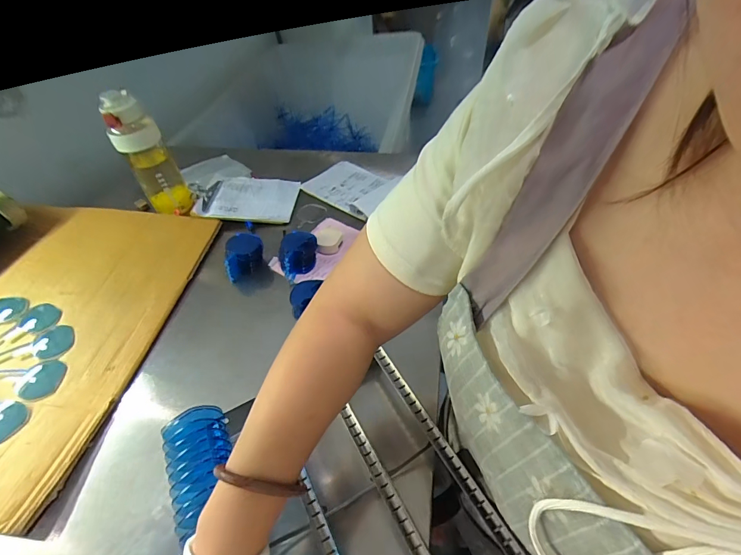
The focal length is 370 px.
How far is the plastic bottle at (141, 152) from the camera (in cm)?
79.1
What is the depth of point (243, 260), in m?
0.68
